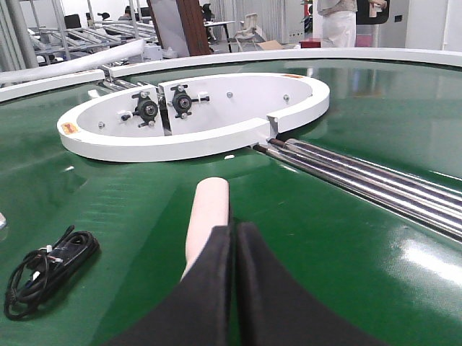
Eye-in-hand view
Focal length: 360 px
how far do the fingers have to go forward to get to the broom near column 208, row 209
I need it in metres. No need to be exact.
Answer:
~0.22 m
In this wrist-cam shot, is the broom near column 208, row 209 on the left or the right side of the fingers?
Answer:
Left
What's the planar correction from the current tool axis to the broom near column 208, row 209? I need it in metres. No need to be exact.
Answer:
Left by 0.02 m, down by 0.11 m
